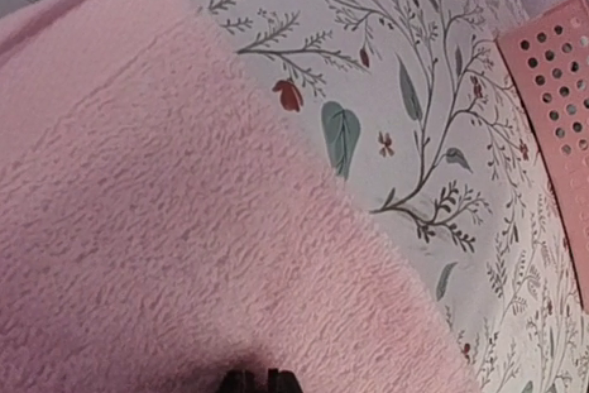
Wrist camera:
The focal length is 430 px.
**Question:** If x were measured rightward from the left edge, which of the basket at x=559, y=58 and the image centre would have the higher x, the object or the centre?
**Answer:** the object

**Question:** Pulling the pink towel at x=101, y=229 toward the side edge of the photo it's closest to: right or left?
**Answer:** left

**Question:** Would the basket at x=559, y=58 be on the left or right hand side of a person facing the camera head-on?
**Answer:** left

